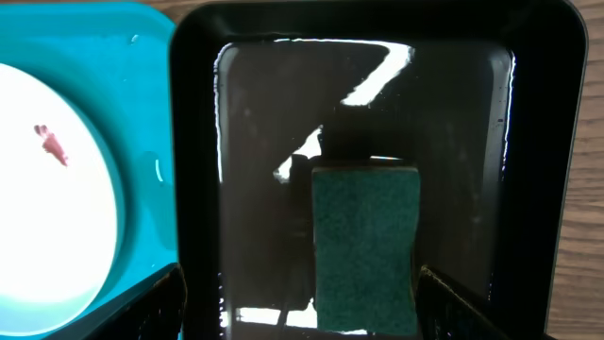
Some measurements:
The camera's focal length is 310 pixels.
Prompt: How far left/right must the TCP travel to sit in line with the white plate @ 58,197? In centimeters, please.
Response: That's 17.2 cm left.

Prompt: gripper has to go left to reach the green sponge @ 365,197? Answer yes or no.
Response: No

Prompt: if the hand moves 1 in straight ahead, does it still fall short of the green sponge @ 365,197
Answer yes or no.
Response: Yes

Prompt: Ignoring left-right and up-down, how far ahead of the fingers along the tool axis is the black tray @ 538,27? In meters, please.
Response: I'd say 0.083 m.

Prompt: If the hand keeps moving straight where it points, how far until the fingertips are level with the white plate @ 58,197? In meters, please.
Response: 0.115 m ahead.

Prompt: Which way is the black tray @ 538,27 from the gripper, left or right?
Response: Right, that's it.

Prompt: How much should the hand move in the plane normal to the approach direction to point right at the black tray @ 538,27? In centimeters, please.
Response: It's 11.0 cm right and 7.2 cm up in the gripper's frame.

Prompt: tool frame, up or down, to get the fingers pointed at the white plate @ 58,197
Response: Go down.

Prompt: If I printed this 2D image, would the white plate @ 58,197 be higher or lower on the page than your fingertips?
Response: In the 2D image, the white plate @ 58,197 appears higher than the fingertips.

